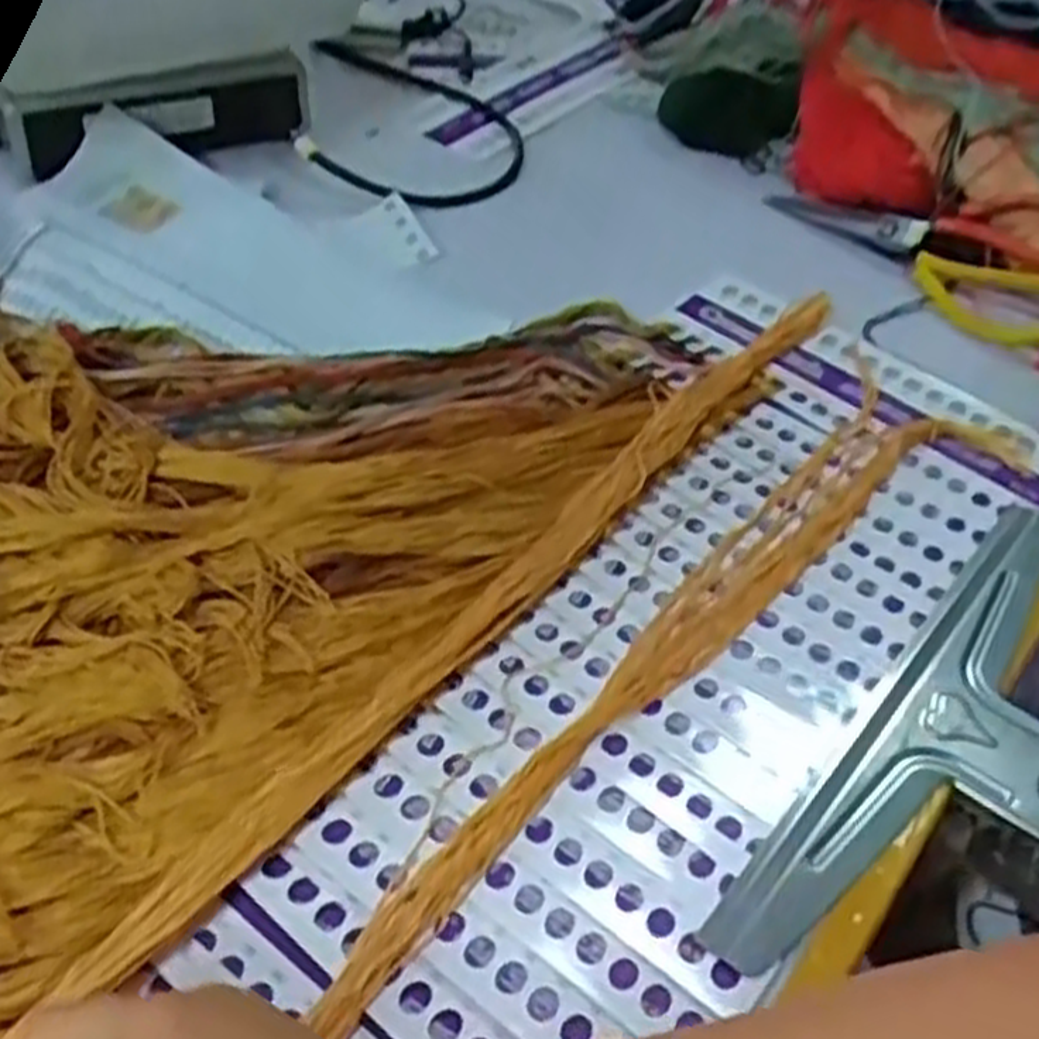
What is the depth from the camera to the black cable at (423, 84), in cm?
77.5
